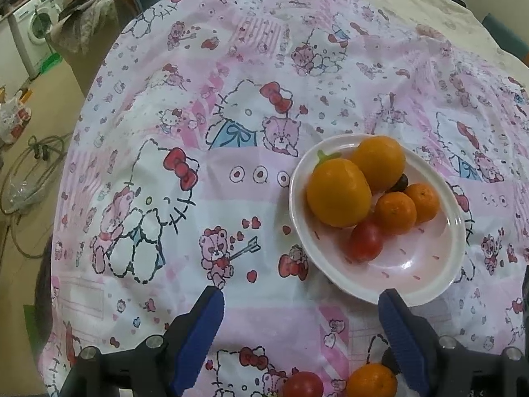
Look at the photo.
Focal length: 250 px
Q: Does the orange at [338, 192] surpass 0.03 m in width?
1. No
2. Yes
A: 2. Yes
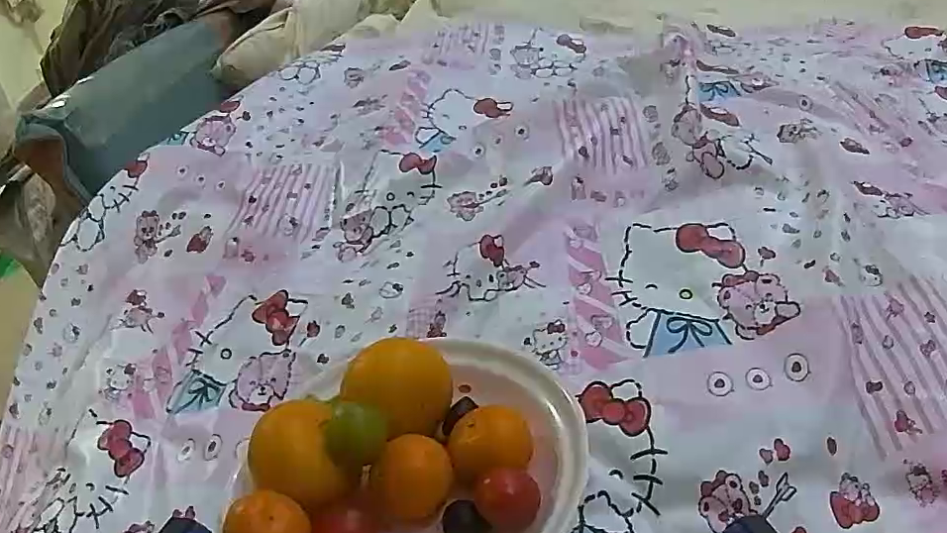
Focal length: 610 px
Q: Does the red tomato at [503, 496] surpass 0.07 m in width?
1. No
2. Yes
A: 1. No
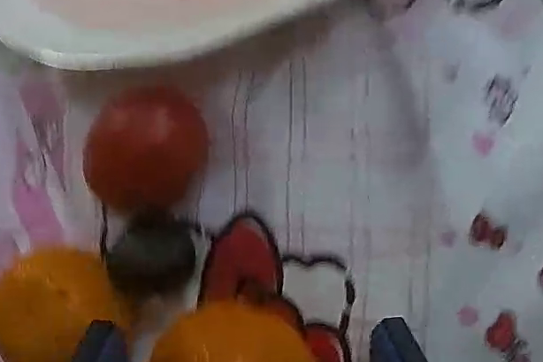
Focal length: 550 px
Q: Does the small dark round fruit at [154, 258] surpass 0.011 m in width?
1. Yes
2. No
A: 1. Yes
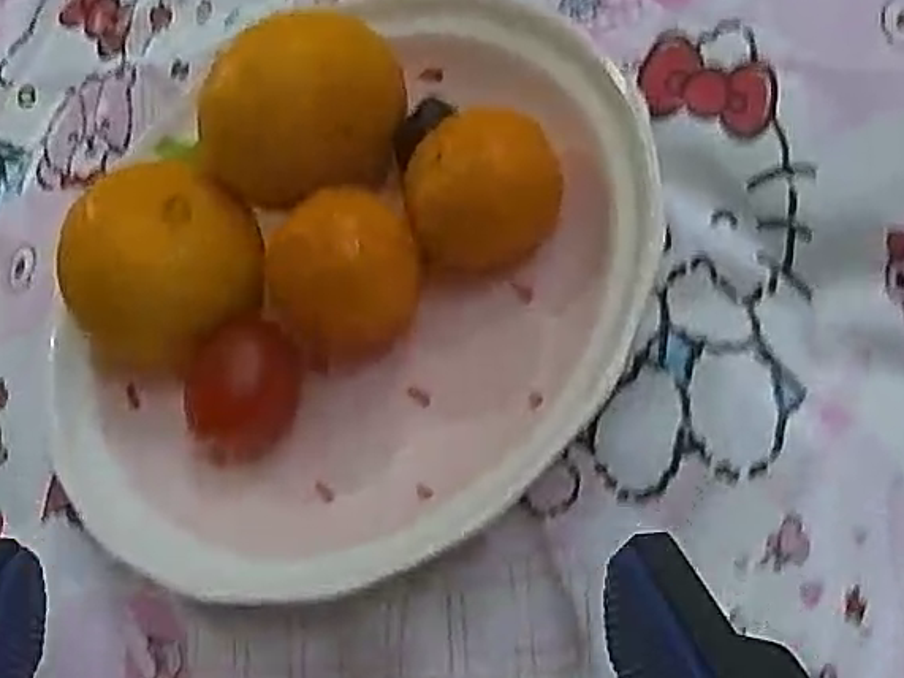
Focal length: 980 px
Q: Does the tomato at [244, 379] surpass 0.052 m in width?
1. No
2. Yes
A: 1. No
